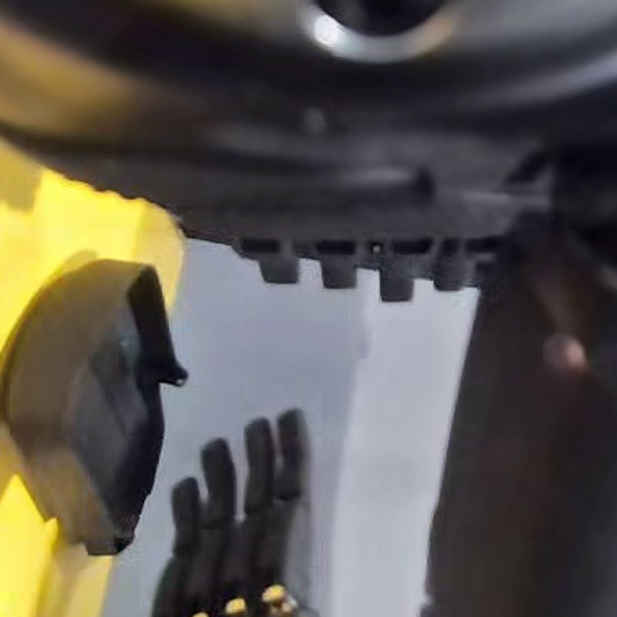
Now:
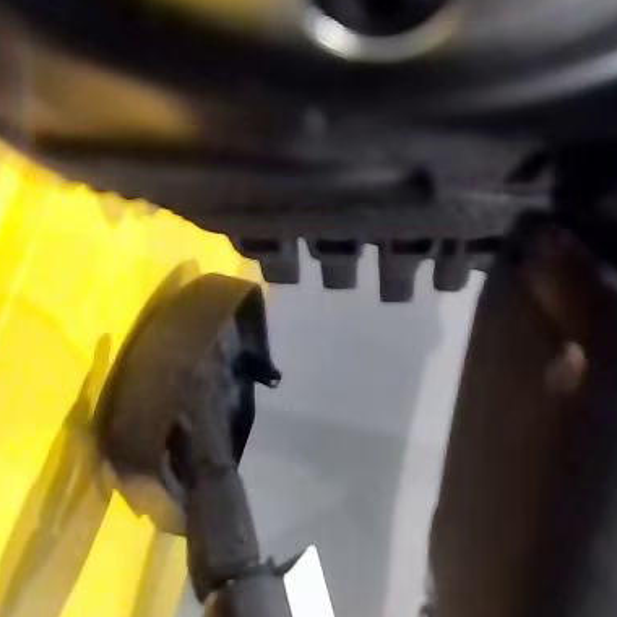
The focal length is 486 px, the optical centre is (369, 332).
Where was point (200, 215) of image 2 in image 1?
on the gripper
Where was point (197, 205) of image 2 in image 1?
on the gripper
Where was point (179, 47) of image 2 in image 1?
on the gripper
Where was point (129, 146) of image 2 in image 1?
on the gripper
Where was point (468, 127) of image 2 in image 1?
on the gripper
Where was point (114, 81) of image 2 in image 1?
on the gripper
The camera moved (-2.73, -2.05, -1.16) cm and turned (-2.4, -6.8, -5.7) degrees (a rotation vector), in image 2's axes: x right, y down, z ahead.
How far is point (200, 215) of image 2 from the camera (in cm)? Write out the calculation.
Match in image 1: it moves with the camera, so can't triangulate
Depth by eye ≈ 7.0 cm
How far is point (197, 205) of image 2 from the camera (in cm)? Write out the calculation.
Match in image 1: it moves with the camera, so can't triangulate
Depth by eye ≈ 6.6 cm
